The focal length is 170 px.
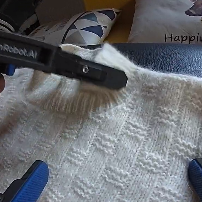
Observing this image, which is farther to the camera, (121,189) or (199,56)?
(199,56)

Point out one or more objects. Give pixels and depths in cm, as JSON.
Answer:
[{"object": "cream knitted sweater", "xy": [145, 138], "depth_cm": 14.0}, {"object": "triangle-patterned pillow", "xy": [87, 27], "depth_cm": 59.8}]

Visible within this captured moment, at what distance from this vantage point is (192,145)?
4.78 inches

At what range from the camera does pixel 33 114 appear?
209 millimetres

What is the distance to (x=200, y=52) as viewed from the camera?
192 millimetres

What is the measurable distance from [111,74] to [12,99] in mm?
178

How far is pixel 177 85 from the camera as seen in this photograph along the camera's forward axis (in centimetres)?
15.1

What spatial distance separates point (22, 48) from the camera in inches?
3.97

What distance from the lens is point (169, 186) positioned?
0.11m

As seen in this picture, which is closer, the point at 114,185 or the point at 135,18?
the point at 114,185

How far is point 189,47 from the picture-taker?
206 mm

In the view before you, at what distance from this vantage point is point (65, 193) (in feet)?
0.43

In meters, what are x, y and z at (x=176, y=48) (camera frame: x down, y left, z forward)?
(-0.074, -0.103, 0.212)

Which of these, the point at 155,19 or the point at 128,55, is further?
the point at 155,19

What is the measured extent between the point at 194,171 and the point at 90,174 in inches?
3.31

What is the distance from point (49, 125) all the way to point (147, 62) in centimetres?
14.4

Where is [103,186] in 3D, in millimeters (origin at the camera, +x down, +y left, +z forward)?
(69, -1, 125)

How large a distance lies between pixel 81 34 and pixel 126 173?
1.803 feet
